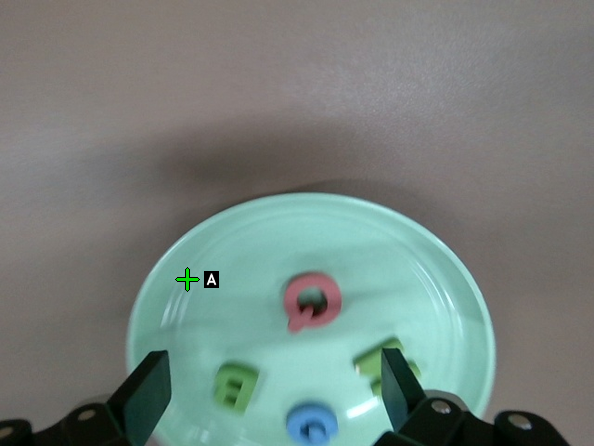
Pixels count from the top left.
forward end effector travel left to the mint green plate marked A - 4.2 cm.
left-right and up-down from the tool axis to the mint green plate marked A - 5.2 cm to the left; 2.4 cm up.
